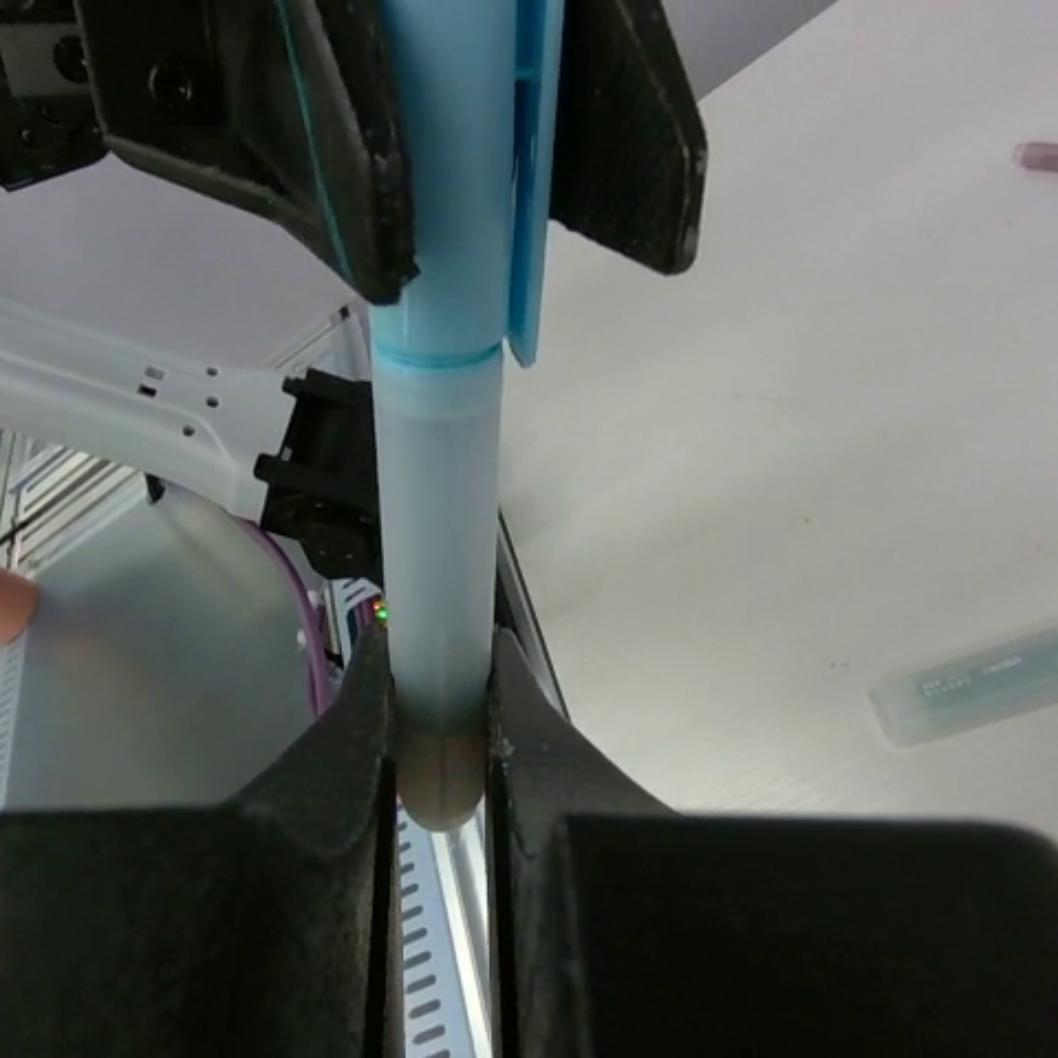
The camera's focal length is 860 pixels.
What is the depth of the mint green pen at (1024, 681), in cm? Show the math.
Physical span ≈ 2.6 cm
Edge pixels: (1012, 642), (1033, 708)
Span in the image = √((1033 − 1012)² + (708 − 642)²) = 69 px
Distance from the camera = focal length × physical span ÷ span in the image = 860 × 2.6 ÷ 69 = 32.4 cm
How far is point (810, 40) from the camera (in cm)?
57.0
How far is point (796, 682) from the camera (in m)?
0.381
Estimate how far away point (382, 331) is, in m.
0.087
